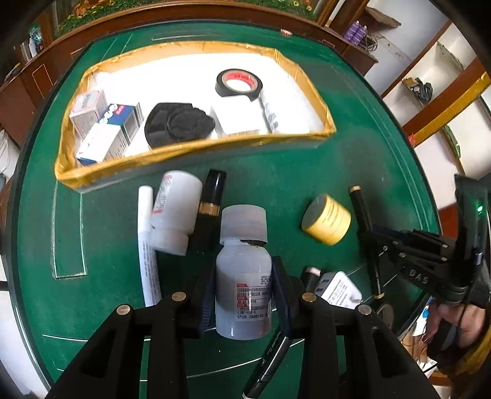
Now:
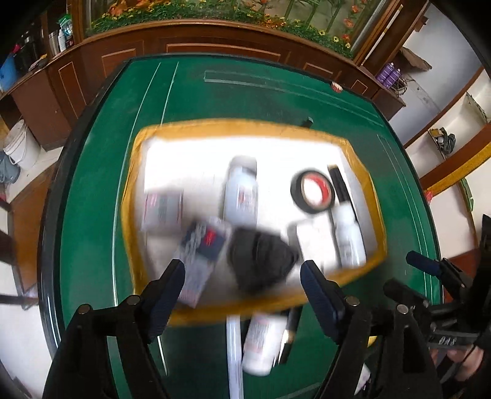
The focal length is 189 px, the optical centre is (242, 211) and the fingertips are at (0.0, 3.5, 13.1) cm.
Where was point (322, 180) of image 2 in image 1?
[247, 75]
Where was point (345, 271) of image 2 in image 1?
[275, 135]
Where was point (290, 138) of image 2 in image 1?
[214, 52]
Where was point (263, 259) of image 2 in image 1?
[177, 123]
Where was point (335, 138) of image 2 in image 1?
[260, 47]
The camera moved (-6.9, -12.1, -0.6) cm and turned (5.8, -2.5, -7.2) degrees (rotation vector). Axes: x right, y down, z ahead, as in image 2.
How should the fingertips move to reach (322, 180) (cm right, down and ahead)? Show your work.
Match in image 1: (247, 75)
Lens distortion: too large to triangulate
Depth by eye ≈ 23.3 cm
Right of the camera ≈ 10.6 cm
Down from the camera ≈ -4.1 cm
Offset = (right, down, depth) − fingertips = (10.6, -4.1, 23.3) − (0.0, 3.5, 13.1) = (10.6, -7.6, 10.2) cm
Between the fingers? no
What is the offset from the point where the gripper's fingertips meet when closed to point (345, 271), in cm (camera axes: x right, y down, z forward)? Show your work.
Match in image 1: (275, 135)
Lens distortion: too large to triangulate
Depth by eye ≈ 18.9 cm
Right of the camera ≈ 12.1 cm
Down from the camera ≈ 7.1 cm
Offset = (right, down, depth) − fingertips = (12.1, 7.1, 18.9) − (0.0, 3.5, 13.1) = (12.1, 3.6, 5.8) cm
Between the fingers? no
